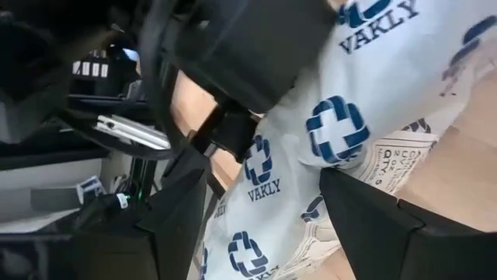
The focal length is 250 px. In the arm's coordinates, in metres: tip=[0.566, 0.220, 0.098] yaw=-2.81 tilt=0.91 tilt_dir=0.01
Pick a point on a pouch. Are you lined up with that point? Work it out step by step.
Pouch: at (311, 155)
Where the gripper would land if lowered vertically: (280, 181)
Offset right in the picture ≈ 0.015 m
Offset up in the picture ≈ 0.013 m
Picture right, in the arm's axes = (cos(yaw), sin(yaw)) = (cos(-2.81), sin(-2.81)) = (-0.946, -0.326)
Picture up, in the arm's axes = (-sin(yaw), cos(yaw)) = (0.326, -0.946)
Move = offset right * picture right + offset up * picture up = 0.015 * (-0.946, -0.326) + 0.013 * (0.326, -0.946) = (-0.010, -0.017) m
Goal = tip + move = (0.566, 0.220) + (-0.010, -0.017) = (0.556, 0.203) m
Length of the move = sqrt((-0.010)^2 + (-0.017)^2) = 0.01972 m
Lined up (within 0.02 m)? 0.01972 < 0.02, so yes
